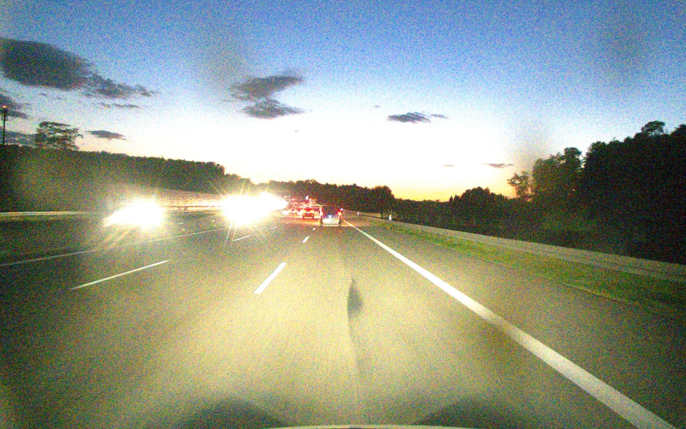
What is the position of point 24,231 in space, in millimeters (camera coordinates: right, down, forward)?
(-10328, 626, 18355)

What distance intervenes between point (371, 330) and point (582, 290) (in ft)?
21.1

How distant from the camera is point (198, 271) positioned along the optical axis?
14450 mm

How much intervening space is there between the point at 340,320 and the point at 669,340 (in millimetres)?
4296

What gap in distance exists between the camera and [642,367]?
5.97 meters

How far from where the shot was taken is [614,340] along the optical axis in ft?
23.6

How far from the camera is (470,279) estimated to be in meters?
13.9

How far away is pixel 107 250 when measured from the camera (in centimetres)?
2112

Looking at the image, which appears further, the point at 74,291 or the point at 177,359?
the point at 74,291

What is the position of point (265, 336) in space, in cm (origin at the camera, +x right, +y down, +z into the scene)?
(-104, 148, 717)

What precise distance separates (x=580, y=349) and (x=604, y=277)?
7.35 metres

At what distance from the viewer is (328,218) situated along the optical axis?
51.2 m

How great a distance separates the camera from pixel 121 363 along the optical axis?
5.76 m

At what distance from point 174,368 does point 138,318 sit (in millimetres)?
2847

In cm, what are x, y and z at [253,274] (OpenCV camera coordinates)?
(-230, 146, 1391)

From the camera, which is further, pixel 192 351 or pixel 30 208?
pixel 30 208

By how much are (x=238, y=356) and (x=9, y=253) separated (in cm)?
1437

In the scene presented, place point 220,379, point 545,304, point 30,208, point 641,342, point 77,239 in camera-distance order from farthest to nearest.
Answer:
point 30,208
point 77,239
point 545,304
point 641,342
point 220,379

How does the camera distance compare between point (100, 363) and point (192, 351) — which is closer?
point (100, 363)

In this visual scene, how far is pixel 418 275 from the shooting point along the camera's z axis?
14.4 m

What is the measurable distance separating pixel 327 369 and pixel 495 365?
1.73m

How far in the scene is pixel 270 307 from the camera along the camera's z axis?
9271mm

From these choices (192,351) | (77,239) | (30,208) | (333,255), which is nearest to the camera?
(192,351)
